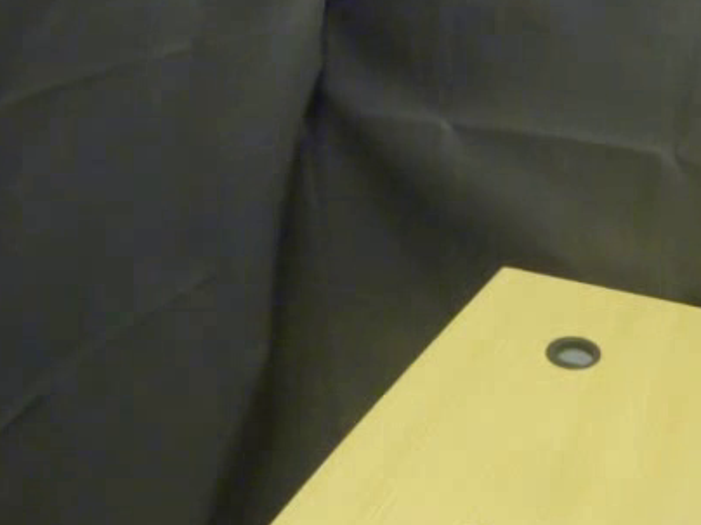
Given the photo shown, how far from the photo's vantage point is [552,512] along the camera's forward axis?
1.171 ft

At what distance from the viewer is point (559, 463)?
40.1 cm

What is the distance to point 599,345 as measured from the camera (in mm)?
520

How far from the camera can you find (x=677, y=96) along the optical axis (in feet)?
1.444

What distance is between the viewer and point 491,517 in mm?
364

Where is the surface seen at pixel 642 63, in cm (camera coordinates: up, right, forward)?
(22.7, 25.6, 45.0)

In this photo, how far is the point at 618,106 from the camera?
0.482 m

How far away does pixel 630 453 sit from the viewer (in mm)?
390

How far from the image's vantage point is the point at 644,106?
1.528 ft

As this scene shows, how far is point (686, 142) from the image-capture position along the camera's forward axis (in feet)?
1.485

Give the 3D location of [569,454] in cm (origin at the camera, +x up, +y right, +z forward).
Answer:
(-18.3, 17.1, 40.7)
